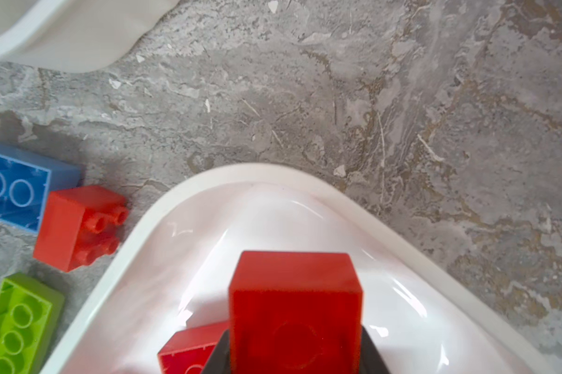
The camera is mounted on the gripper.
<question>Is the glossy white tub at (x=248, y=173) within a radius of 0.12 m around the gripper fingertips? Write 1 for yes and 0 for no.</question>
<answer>1</answer>
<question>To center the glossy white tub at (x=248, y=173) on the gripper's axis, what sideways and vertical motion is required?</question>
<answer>To center the glossy white tub at (x=248, y=173) on the tool axis, the gripper moves 0.011 m left and 0.042 m up.</answer>
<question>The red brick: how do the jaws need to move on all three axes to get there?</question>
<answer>The move is 0.003 m right, 0.022 m up and 0.011 m back.</answer>
